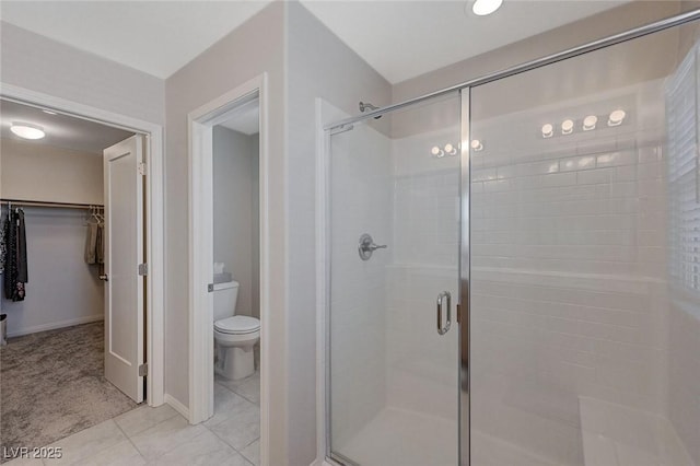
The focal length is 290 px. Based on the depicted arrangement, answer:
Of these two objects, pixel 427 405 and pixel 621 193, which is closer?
pixel 621 193

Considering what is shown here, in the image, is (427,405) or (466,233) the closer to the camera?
(466,233)

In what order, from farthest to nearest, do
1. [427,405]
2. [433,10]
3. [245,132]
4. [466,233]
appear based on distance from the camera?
1. [245,132]
2. [427,405]
3. [433,10]
4. [466,233]

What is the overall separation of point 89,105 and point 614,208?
314cm

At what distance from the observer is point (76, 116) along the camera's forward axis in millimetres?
1839

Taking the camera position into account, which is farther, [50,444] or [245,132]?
[245,132]

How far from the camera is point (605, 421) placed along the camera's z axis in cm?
154

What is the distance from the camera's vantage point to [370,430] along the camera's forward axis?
1.82 m

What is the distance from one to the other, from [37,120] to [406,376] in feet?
13.5

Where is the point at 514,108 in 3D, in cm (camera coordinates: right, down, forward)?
(102, -77, 183)

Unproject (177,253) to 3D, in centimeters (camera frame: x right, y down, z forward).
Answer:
(-121, 14, 207)

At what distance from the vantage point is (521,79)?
1.82m

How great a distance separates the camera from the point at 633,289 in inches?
59.7

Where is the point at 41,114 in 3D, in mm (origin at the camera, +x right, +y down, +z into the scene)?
(-2834, -1088, 2705)

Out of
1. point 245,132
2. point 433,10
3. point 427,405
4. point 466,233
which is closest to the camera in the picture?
point 466,233

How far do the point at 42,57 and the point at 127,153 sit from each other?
0.68 m

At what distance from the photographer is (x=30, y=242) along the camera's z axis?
12.1ft

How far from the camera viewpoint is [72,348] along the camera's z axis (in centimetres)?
320

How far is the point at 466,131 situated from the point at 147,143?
216 cm

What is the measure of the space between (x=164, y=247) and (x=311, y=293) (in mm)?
1309

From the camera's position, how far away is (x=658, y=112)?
4.87 ft

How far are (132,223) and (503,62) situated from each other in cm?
280

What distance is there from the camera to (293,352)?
1466 millimetres
